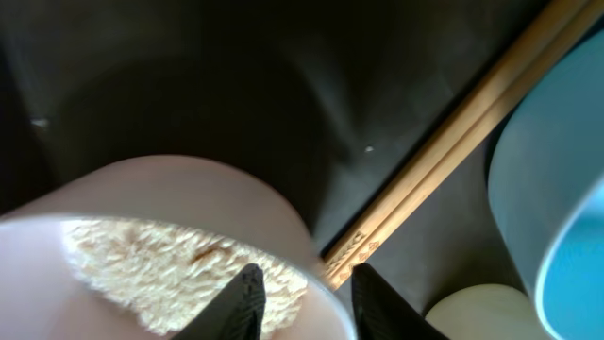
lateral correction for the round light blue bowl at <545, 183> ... Right.
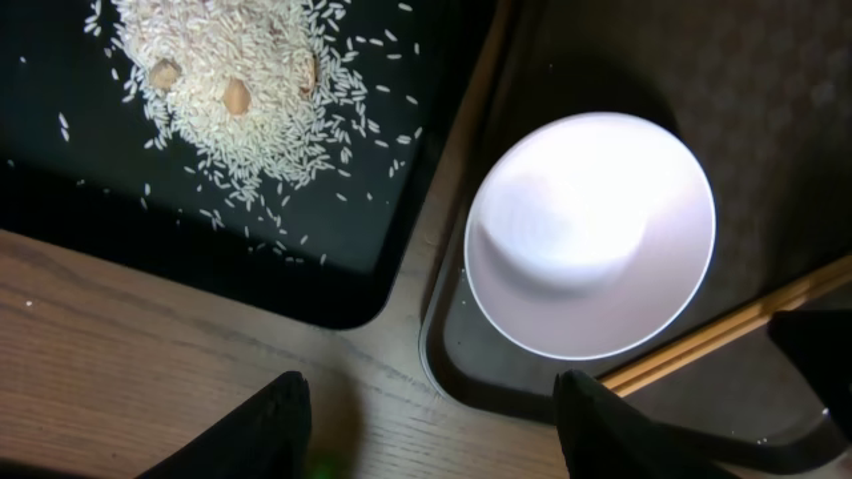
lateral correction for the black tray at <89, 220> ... Left.
